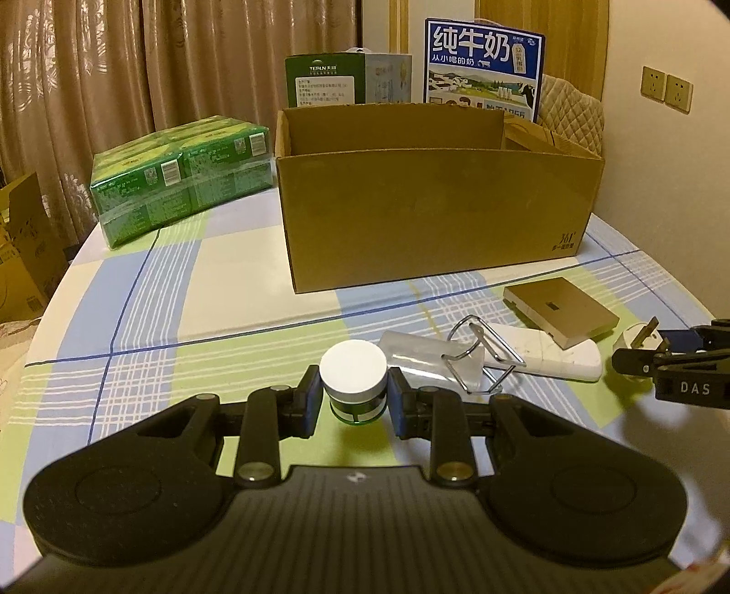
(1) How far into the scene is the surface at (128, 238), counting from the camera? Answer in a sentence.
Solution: The depth is 38.2 centimeters.
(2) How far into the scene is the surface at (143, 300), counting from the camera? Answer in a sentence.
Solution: The depth is 29.8 centimeters.
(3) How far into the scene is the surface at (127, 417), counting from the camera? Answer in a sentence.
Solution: The depth is 19.8 centimeters.
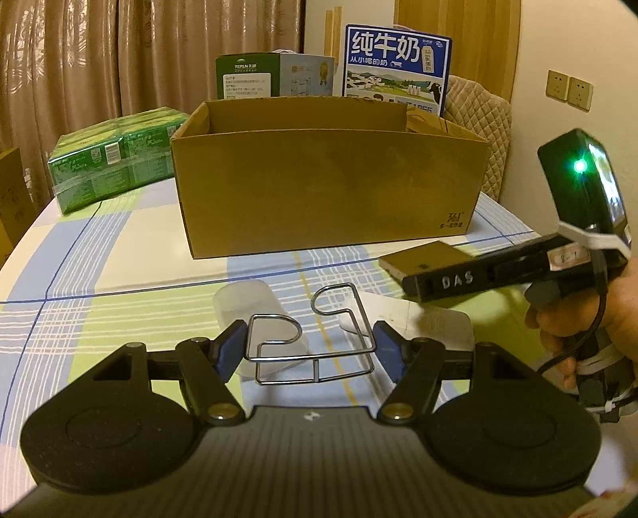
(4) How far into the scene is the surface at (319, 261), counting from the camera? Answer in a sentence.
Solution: The depth is 29.9 centimeters.
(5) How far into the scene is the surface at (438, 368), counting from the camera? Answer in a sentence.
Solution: The depth is 7.9 centimeters.
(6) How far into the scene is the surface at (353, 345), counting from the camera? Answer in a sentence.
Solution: The depth is 21.8 centimeters.
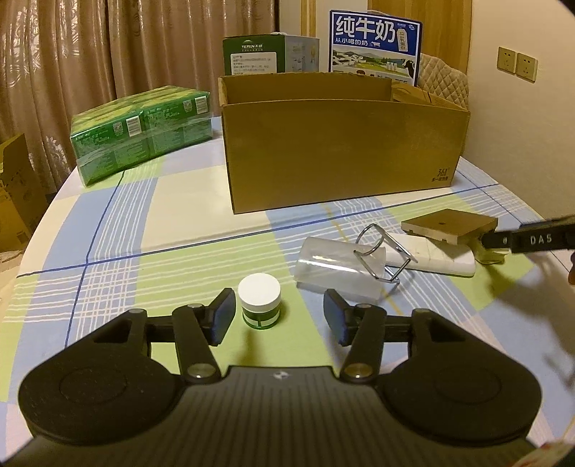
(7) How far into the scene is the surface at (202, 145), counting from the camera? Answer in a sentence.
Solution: The depth is 47.1 centimeters.
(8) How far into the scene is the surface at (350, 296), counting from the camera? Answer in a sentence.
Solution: The depth is 21.2 centimeters.
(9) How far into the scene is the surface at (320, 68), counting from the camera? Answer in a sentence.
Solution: The depth is 65.7 centimeters.
